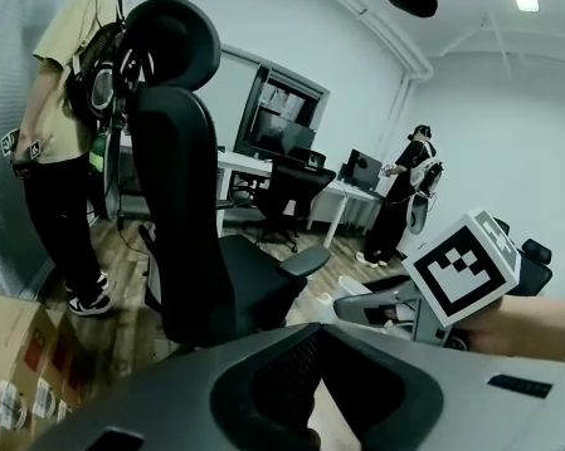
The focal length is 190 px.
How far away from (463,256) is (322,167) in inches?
56.47

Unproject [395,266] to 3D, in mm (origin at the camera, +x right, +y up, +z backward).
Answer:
(1502, -567, -2215)

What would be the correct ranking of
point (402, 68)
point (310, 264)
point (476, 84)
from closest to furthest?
point (310, 264)
point (476, 84)
point (402, 68)

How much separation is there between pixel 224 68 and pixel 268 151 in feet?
3.324

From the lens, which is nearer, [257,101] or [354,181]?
[257,101]

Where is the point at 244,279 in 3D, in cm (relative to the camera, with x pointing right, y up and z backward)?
(-15.6, -21.7, -76.3)

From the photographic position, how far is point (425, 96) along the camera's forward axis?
1.978m

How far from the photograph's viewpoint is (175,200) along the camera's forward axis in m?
0.303

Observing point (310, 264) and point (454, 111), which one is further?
point (454, 111)

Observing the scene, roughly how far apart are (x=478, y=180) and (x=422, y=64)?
1768 millimetres

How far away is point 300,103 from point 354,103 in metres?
0.693

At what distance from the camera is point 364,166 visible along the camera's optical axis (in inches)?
90.62

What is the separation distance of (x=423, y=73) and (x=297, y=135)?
7.080 ft

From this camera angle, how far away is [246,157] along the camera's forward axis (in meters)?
1.824

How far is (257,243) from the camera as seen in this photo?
184.5 cm

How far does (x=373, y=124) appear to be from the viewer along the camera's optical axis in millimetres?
2279

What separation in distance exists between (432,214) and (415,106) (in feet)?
5.594

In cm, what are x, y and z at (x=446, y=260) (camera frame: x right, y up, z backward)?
(11.5, -2.5, -10.3)

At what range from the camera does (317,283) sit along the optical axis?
154.4 cm

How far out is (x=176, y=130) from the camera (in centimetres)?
22.3

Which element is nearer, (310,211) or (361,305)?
(361,305)

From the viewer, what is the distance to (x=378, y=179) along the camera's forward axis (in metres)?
2.477

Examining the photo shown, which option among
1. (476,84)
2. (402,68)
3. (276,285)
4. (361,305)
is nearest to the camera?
(361,305)
